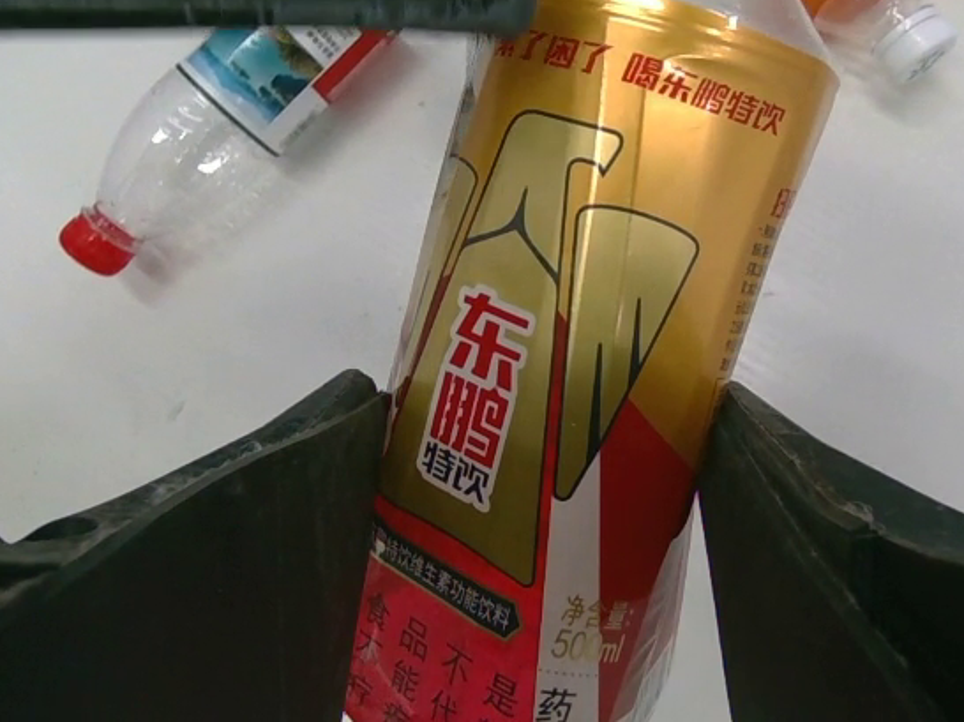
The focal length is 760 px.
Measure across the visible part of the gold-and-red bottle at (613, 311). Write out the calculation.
Physical size ≈ 5.3 cm
Endpoints: (422, 256), (736, 347)
Size in the image = sqrt((736 - 422)^2 + (347 - 256)^2) = 327 px
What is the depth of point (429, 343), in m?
0.121
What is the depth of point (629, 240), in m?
0.110
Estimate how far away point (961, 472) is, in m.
0.319
